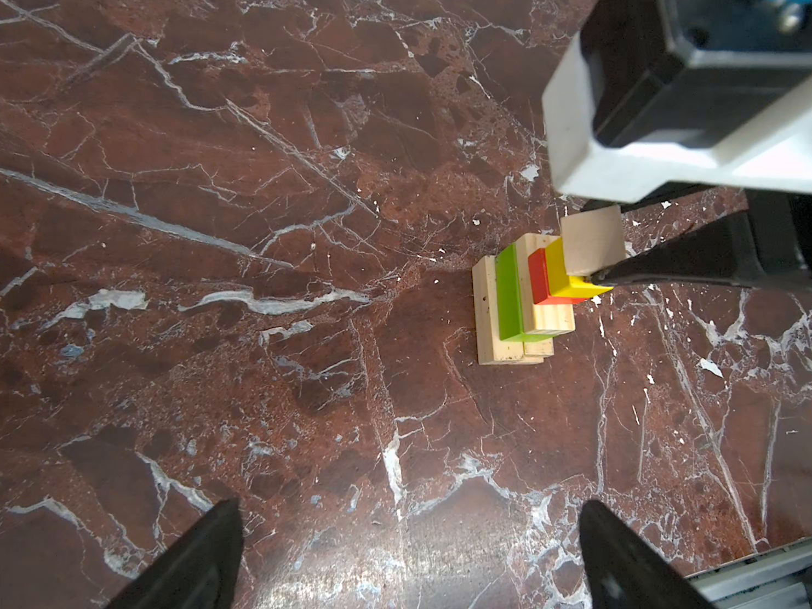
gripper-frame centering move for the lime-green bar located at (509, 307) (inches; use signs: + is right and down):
[+2.7, +0.9]
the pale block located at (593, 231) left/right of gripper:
right
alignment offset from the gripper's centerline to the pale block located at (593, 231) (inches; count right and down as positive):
[+3.7, -1.5]
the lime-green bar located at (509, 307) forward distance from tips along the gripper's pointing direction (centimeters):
17.0
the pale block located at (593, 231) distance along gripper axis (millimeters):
122
